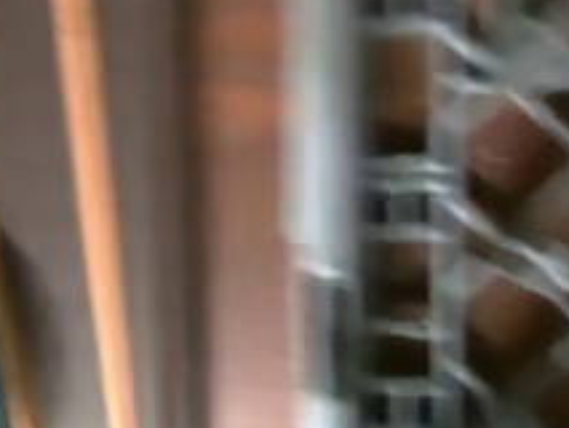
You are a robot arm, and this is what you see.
Input: Am I right that the point at (209,100) is closer to the camera than the point at (300,183), or not? Reply YES or NO.
Output: NO
Input: Please report the distance between the lens and the point at (410,127). Round it.
Output: 30cm
Input: camera to the point at (476,46) distance pls
Round it.
Output: 29cm
Input: Quick one: depth of the point at (233,402)? Round it.
Output: 31cm
Input: Give me the range from the camera to the point at (490,169). Round it.
Output: 30cm
Input: Distance of the point at (81,359) from the lens? Round it.
Output: 31cm
Input: Could you work out the distance between the point at (476,46) and the point at (233,402)? Round it.
Output: 14cm
